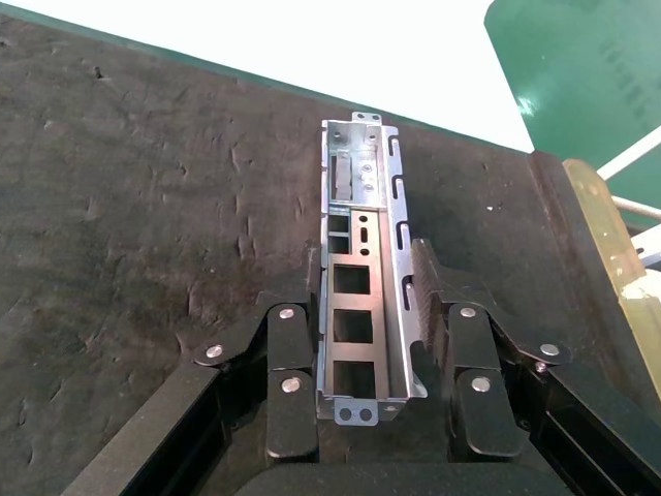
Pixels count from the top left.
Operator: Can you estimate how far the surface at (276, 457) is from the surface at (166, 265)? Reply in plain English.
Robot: Somewhere around 11.5 cm.
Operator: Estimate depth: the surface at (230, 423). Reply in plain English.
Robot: Roughly 10.7 cm.
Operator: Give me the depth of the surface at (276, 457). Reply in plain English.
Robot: About 7.8 cm from the camera.
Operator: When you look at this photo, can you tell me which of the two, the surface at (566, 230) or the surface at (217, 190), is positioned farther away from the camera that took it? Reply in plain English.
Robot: It would be the surface at (566, 230).
